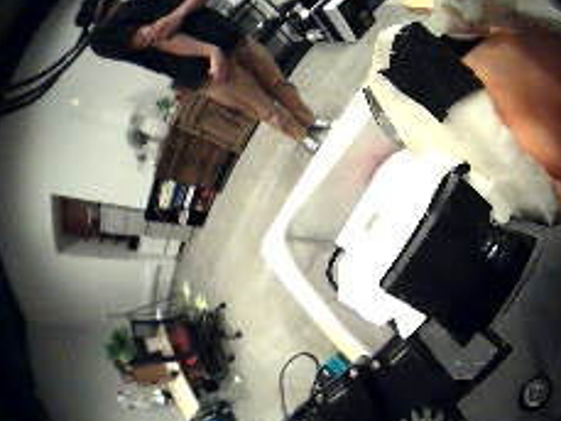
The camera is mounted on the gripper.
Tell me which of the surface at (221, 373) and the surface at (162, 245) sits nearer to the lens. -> surface at (221, 373)
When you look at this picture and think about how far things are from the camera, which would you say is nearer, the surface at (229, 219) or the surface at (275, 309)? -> surface at (275, 309)
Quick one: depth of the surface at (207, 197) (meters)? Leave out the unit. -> 2.50
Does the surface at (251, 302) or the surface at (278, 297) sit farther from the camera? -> surface at (251, 302)
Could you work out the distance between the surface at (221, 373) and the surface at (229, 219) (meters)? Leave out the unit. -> 2.01
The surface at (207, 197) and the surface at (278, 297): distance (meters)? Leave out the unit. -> 1.70
